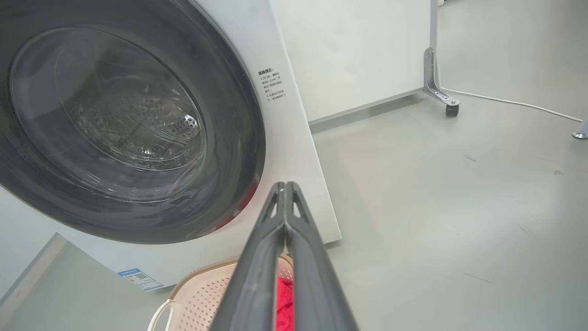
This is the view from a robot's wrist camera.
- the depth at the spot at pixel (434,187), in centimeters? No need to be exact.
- 68 cm
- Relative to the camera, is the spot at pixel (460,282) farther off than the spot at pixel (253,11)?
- Yes
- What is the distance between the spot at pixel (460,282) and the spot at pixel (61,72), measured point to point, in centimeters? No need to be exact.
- 82 cm
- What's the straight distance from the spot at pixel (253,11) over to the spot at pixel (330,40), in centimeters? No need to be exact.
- 69 cm
